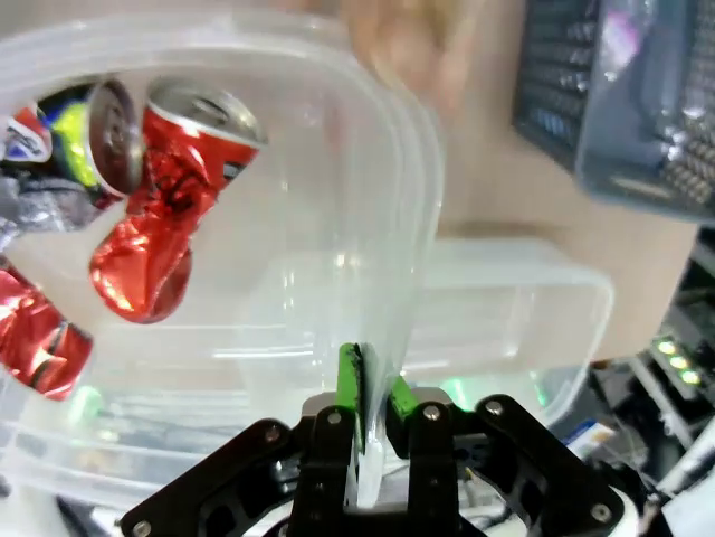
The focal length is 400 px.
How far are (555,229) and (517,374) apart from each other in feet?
0.66

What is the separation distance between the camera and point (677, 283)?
44.3cm

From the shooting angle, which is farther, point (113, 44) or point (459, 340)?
point (459, 340)

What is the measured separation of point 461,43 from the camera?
28.4 cm

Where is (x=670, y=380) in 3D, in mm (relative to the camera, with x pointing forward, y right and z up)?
(1607, 1618, -537)

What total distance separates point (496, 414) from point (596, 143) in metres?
0.34

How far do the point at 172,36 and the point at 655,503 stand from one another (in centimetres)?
206.0

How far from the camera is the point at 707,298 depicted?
1.34 metres

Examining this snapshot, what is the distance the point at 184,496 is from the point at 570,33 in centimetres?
30.9

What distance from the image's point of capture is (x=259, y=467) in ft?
0.31

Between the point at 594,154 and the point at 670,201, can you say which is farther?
the point at 594,154

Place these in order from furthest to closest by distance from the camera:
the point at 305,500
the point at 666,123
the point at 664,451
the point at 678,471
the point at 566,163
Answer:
the point at 664,451
the point at 678,471
the point at 666,123
the point at 566,163
the point at 305,500

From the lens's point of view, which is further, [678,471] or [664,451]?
[664,451]

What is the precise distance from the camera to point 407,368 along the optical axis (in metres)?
0.47

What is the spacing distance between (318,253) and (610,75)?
1.015ft

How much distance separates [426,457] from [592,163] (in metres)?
0.32

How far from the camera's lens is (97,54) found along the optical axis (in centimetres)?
25.2

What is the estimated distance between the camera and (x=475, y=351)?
0.46m

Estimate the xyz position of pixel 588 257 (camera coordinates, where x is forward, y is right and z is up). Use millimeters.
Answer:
(406, 259, 22)

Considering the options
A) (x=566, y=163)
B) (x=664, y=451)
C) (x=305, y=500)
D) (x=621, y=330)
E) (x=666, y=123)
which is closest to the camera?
(x=305, y=500)

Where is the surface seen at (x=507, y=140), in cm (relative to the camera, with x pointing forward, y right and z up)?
(33.2, 13.3, 12.2)

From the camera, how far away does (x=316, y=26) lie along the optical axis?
263mm

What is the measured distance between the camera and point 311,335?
16.07 inches
